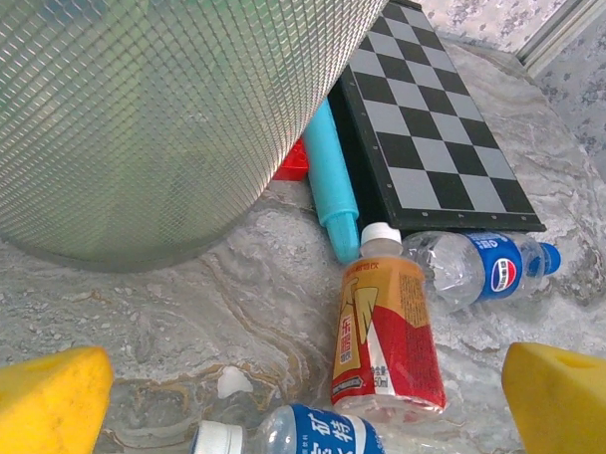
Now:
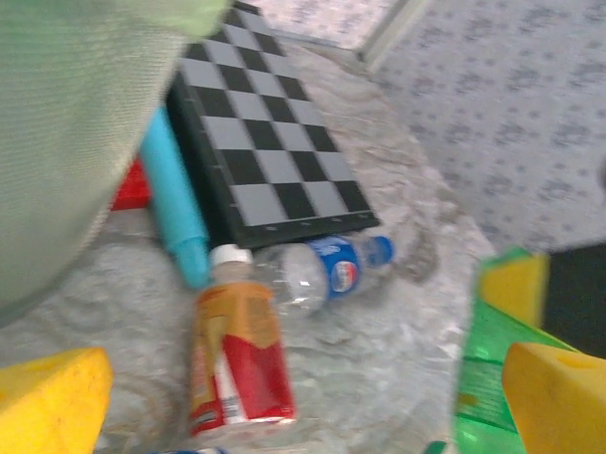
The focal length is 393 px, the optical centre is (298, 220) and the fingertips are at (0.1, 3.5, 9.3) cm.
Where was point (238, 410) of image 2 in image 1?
[385, 382]
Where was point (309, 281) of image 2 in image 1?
[464, 272]
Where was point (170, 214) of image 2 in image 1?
[325, 187]
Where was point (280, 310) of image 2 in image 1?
[429, 297]
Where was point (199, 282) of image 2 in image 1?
[349, 256]
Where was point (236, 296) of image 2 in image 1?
[389, 270]
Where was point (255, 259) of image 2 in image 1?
[406, 242]
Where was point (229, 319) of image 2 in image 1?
[381, 291]
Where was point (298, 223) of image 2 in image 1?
[453, 213]
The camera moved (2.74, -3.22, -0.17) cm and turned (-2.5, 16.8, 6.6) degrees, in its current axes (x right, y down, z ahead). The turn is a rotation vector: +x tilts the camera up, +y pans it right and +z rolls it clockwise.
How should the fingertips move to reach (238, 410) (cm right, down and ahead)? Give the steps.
In image 1: (385, 382)
Lens distortion: small
Corrected for the turn = (385, 382) rotated by (2.5, -16.8, -6.6) degrees = (284, 354)
Disparity in y = 354 - 410 = -56 px
Pixels from centre = 354 - 220 = 134 px
Depth = (focal length × move down - pixels from centre × move ahead) / disparity = (393 × (-3.22) - 134 × (-0.17)) / (-56) = (-1265.46 - (-22.78)) / (-56) = -1242.68 / (-56) = 22.2 cm
Right of the camera ≈ -3.5 cm
Down from the camera ≈ 10.9 cm
From the fingertips = (right, down, depth) - fingertips = (-3.5, 10.9, 22.2) - (0.1, 3.5, 9.3) = (-3.6, 7.4, 12.9) cm
Is that point where the fingertips would close? no
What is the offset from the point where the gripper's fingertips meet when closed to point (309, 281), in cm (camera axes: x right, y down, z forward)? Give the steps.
In image 1: (464, 272)
Lens distortion: small
Corrected for the turn = (464, 272) rotated by (2.5, -16.8, -6.6) degrees = (343, 240)
Disparity in y = 240 - 281 = -41 px
Pixels from centre = 240 - 220 = 20 px
Depth = (focal length × move down - pixels from centre × move ahead) / disparity = (393 × (-3.22) - 20 × (-0.17)) / (-41) = (-1265.46 - (-3.4)) / (-41) = -1262.06 / (-41) = 30.8 cm
Right of the camera = (x - centre x) × depth / focal length = (309 - 298) × 30.8 / 393 = 0.9 cm
Down from the camera = (y - centre y) × depth / focal length = (281 - 220) × 30.8 / 393 = 4.8 cm
From the fingertips = (right, down, depth) - fingertips = (0.9, 4.8, 30.8) - (0.1, 3.5, 9.3) = (0.8, 1.3, 21.5) cm
Is that point where the fingertips would close? no
